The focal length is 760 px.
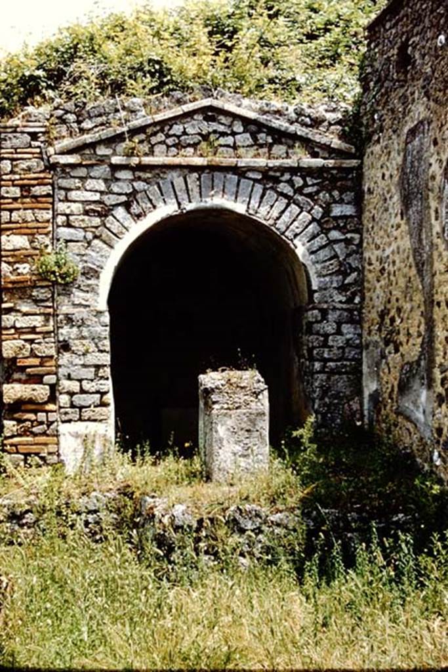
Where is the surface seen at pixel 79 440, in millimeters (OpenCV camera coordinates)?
(-1640, 1189, 8664)

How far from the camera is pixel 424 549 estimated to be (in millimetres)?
6410

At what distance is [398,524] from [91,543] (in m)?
2.94

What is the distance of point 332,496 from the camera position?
721 centimetres

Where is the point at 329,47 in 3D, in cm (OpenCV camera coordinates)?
(158, -431, 1140)

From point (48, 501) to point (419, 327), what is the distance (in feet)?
13.4

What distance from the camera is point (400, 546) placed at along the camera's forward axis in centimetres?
675

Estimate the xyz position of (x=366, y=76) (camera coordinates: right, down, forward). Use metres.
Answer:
(1.71, -3.10, 9.12)

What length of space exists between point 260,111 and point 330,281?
2169 millimetres

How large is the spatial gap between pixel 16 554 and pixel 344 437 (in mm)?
3923

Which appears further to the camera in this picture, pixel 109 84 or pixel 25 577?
pixel 109 84

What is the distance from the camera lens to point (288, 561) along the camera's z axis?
6.88 m

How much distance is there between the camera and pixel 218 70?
9484 millimetres

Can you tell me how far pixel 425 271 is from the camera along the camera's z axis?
24.2 ft

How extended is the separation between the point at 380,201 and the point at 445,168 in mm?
1724

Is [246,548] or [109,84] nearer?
[246,548]

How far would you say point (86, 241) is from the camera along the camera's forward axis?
8.72m

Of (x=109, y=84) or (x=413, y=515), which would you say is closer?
(x=413, y=515)

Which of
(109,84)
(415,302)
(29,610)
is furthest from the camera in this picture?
(109,84)

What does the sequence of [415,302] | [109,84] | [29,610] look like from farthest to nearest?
[109,84], [415,302], [29,610]

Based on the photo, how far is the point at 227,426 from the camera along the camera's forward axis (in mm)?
7730

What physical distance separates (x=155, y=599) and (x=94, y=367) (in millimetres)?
3191

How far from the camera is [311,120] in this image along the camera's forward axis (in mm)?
9047
